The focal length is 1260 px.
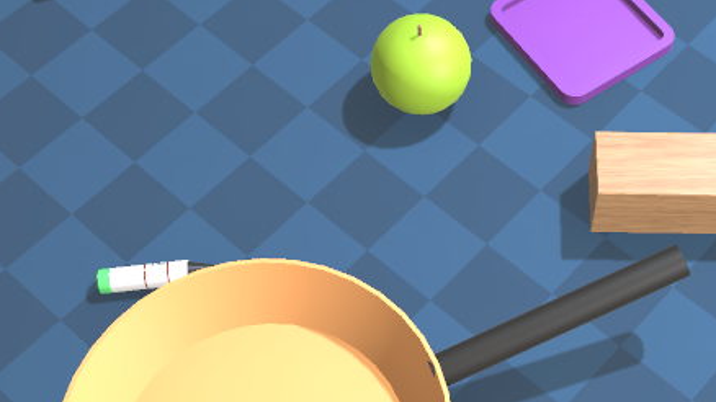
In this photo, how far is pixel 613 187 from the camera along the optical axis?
0.828 m

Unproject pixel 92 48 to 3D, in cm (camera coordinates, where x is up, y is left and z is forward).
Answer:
(11.6, 20.1, 98.3)

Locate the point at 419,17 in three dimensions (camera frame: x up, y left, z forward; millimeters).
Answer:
(130, -44, 899)

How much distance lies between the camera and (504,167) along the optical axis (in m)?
0.902

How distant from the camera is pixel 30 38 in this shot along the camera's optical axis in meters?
0.992

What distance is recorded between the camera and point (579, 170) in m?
0.897

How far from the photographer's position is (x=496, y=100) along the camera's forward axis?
934 mm

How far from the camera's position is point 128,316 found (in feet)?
2.658

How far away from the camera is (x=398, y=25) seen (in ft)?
2.941

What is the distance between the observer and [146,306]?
0.816m

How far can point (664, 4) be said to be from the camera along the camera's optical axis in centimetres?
97.1

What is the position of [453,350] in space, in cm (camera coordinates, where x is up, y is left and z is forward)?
(-9.3, -5.9, 78.0)
